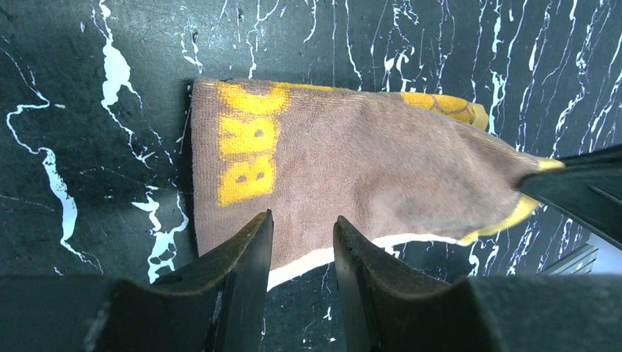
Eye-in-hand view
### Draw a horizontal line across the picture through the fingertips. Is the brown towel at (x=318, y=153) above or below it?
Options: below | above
above

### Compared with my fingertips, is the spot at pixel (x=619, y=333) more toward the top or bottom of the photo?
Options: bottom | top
bottom

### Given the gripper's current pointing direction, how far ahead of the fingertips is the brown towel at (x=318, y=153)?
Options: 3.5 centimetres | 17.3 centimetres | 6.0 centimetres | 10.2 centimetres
6.0 centimetres

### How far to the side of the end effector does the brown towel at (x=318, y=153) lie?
Right by 1.0 centimetres

